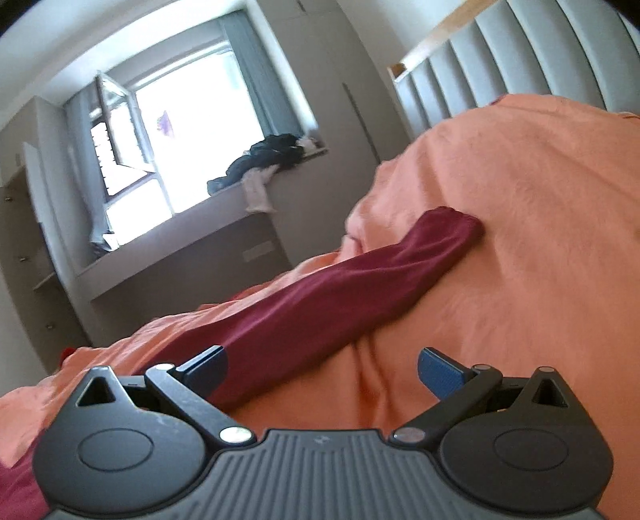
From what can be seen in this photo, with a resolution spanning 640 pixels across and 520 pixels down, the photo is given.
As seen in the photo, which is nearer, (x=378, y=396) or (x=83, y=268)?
(x=378, y=396)

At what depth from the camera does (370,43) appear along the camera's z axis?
150.7 centimetres

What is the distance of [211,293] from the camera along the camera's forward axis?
2.235 metres

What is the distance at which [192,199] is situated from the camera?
2.305m

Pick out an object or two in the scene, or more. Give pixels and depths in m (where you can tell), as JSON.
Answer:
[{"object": "grey padded headboard", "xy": [500, 64], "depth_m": 0.597}, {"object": "orange duvet", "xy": [540, 248]}]

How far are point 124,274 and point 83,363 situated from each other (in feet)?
4.046

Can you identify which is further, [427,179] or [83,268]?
[83,268]

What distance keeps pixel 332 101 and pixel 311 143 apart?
1.042 feet

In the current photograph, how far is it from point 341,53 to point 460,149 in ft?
5.845

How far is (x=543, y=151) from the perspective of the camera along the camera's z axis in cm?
24.6

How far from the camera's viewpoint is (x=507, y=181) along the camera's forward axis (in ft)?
0.900

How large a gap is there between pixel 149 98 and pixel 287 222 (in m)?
2.018

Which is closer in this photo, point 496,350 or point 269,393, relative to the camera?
point 496,350

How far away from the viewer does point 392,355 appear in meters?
0.197

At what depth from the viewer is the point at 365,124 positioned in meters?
1.701

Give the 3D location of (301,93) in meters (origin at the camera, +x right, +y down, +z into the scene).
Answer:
(-0.141, -1.196, 1.634)

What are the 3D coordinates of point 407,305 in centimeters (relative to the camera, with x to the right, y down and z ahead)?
(6.5, 2.1, 22.2)

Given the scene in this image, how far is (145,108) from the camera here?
2082mm
